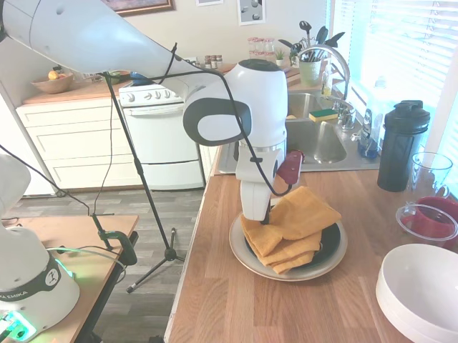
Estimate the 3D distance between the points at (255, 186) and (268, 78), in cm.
17.3
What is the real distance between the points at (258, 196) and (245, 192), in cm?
2.3
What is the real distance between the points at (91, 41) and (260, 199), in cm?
33.8
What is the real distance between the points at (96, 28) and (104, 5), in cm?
4.3
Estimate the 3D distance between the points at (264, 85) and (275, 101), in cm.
3.3
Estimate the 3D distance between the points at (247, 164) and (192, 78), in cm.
19.5
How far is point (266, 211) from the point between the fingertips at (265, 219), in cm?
4.3
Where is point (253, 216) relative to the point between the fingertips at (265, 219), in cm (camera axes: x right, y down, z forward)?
-3.8, -3.0, -13.7
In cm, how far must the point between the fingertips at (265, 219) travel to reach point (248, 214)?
14.7
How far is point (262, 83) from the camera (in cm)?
41.5
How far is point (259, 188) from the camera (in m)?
0.466
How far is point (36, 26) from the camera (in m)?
0.337
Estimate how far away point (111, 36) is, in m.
0.381
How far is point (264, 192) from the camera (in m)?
0.464
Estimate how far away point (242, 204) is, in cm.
48.6
